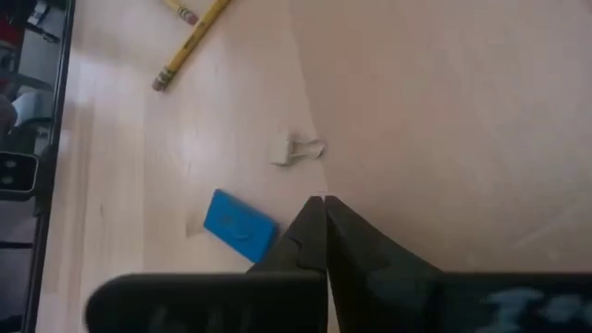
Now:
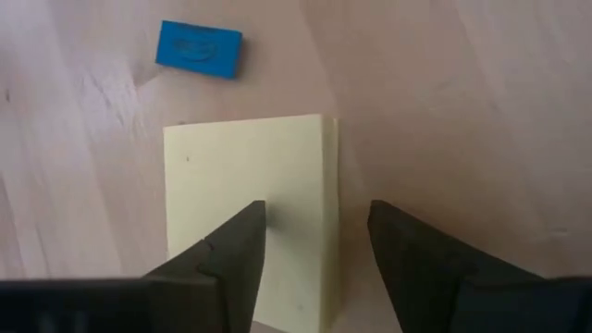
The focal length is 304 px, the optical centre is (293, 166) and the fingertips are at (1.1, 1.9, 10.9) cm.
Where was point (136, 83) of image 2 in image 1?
[187, 233]
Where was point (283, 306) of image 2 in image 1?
out of view
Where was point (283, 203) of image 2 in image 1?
out of view
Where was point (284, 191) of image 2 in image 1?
out of view
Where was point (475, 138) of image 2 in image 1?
out of view
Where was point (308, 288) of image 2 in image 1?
out of view
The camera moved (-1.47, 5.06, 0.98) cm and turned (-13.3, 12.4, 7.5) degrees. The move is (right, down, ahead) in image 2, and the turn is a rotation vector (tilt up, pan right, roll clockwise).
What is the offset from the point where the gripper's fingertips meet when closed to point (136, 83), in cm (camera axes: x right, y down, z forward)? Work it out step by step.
Same point in image 1: (187, 233)
Lens distortion: small
With the camera's turn undone = (187, 233) rotated by (13.3, -12.4, -7.5) degrees = (117, 183)
Shift in y = 183 − 83 = 100 px
Pixels from centre = 183 − 166 = 17 px
Depth = (focal length × move down − pixels from centre × move ahead) ÷ shift = (304 × 5.06 − 17 × 0.98) ÷ 100 = (1538.24 − 16.66) ÷ 100 = 1521.58 ÷ 100 = 15.2 cm
Right of the camera = (x − centre x) × depth ÷ focal length = (136 − 293) × 15.2 ÷ 304 = -7.9 cm
Down from the camera = (y − centre y) × depth ÷ focal length = (83 − 166) × 15.2 ÷ 304 = -4.1 cm
From the fingertips = (right, down, depth) − fingertips = (-7.9, -4.1, 15.2) − (1.1, 1.9, 10.9) = (-9.0, -6.0, 4.3) cm
Would the fingertips close on that exact spot? no
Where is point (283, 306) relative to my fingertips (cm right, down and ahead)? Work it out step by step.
Same point in image 1: out of view, so can't triangulate
Depth ≈ 11.0 cm
Right of the camera = (x − centre x) × depth ÷ focal length = (283 − 293) × 11.0 ÷ 304 = -0.4 cm
Down from the camera = (y − centre y) × depth ÷ focal length = (306 − 166) × 11.0 ÷ 304 = 5.1 cm
From the fingertips = (right, down, depth) − fingertips = (-0.4, 5.1, 11.0) − (1.1, 1.9, 10.9) = (-1.5, 3.2, 0.1) cm
Would the fingertips close on that exact spot? no
